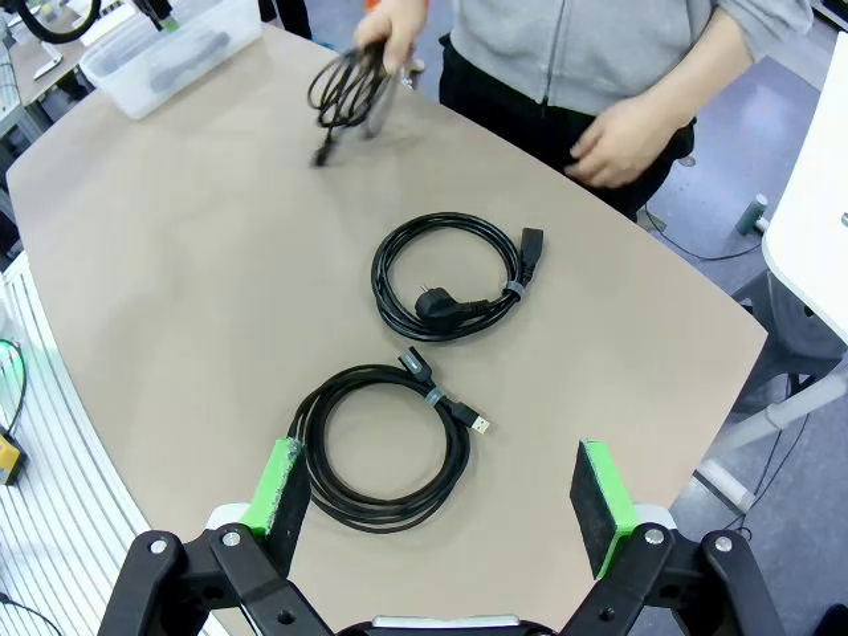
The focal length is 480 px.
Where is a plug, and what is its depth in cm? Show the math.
Position in the image: (440, 312)
Opposite edges: (417, 302), (471, 319)
Span in the image = √((471 - 417)² + (319 - 302)²) = 57 px
Real span ≈ 5.3 cm
Distance from the camera = focal length × real span / span in the image = 480 × 5.3 / 57 = 44.6 cm
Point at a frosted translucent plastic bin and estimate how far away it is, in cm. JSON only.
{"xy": [142, 65], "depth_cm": 58.6}
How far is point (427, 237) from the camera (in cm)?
51.5
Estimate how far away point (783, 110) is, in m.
1.798
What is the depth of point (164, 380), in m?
0.466
